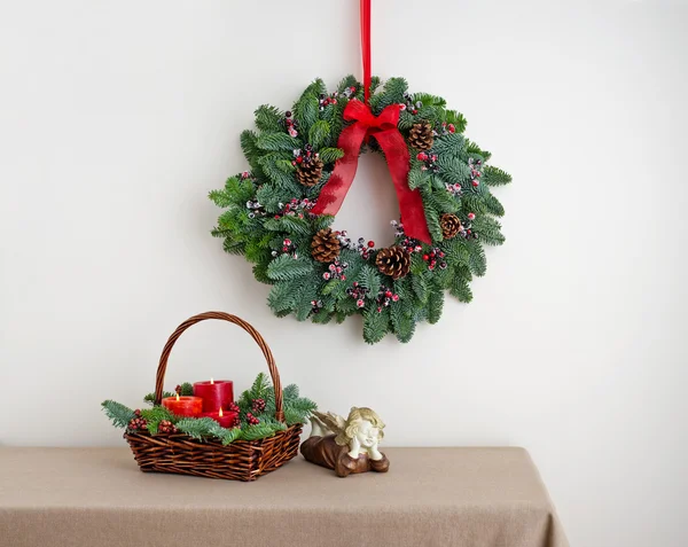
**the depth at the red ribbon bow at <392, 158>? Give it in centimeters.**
around 185.4 centimeters

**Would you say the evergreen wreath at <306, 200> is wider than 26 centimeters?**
yes

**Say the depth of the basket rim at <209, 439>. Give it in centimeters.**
around 167.3 centimeters

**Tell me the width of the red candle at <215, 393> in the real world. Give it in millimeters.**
around 66 millimeters

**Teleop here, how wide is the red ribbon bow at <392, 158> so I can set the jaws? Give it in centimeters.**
around 19.8 centimeters

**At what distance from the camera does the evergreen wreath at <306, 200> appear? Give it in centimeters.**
around 184.4 centimeters

